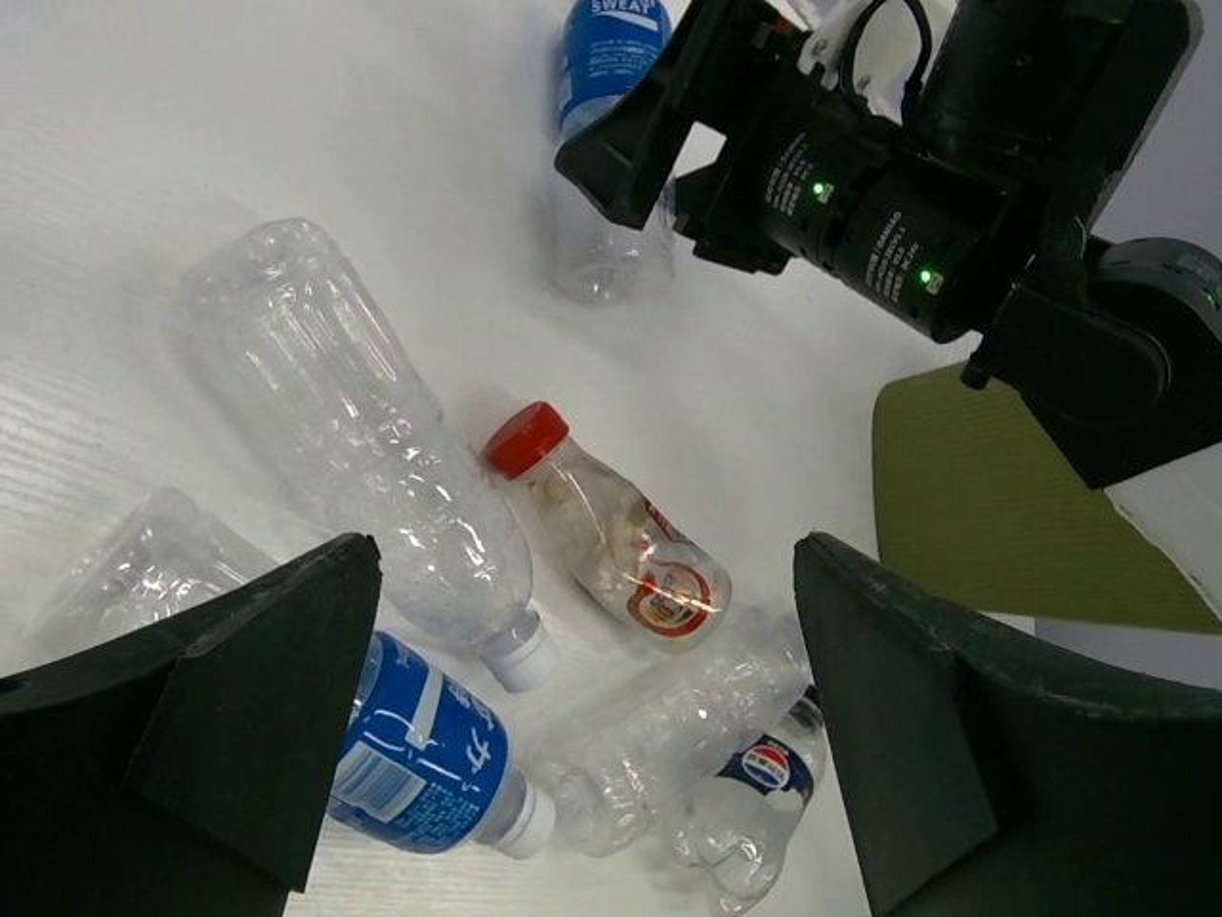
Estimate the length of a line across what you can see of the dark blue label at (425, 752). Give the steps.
True span ≈ 6.4 cm
Edge pixels: (398, 847), (448, 677)
Span in pixels = sqrt((448 - 398)^2 + (847 - 677)^2) = 177 px
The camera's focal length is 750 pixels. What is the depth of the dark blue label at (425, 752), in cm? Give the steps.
Distance from the camera = focal length * true span / span in pixels = 750 * 6.4 / 177 = 27.1 cm
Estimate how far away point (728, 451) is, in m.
0.49
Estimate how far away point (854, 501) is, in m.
0.59
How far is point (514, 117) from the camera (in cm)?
40.9
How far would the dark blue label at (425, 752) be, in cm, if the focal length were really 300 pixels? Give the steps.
Distance from the camera = focal length * true span / span in pixels = 300 * 6.4 / 177 = 10.8 cm
